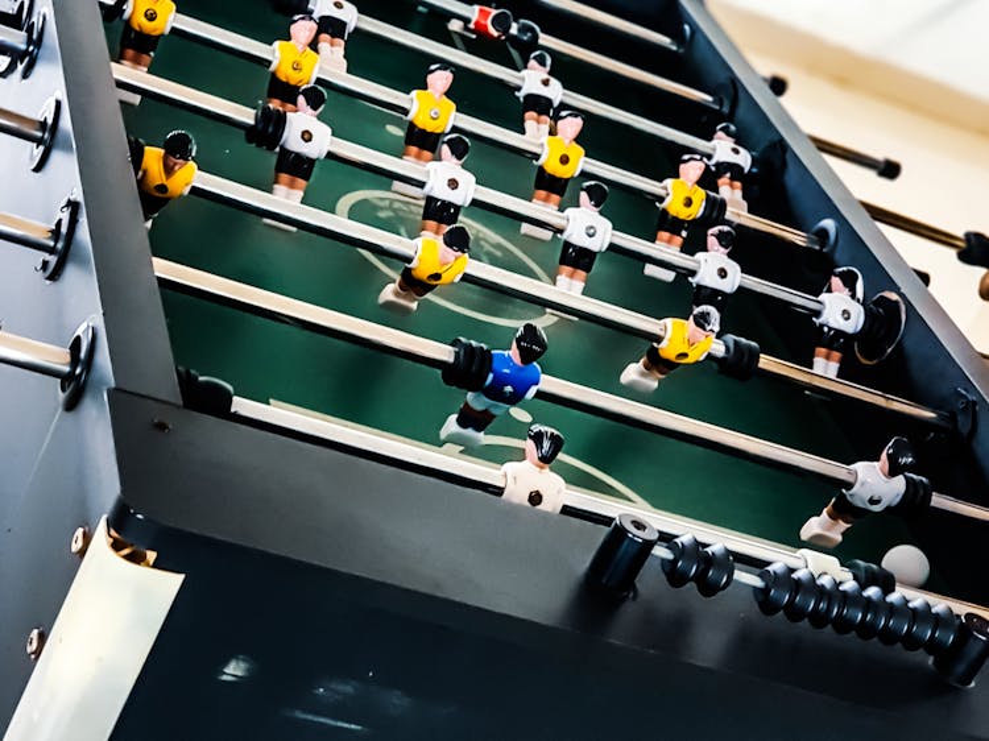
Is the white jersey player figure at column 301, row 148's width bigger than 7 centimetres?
no

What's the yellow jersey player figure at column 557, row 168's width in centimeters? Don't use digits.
four centimetres

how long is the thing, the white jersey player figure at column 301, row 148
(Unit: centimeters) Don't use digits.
eleven centimetres

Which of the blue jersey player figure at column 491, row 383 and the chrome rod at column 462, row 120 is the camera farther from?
the chrome rod

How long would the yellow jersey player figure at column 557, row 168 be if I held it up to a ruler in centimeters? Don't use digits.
eleven centimetres

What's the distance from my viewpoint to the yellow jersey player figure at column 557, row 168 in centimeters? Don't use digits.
one hundred sixty-four centimetres

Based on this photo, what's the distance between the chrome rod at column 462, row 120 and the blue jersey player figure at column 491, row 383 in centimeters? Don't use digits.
thirty-eight centimetres

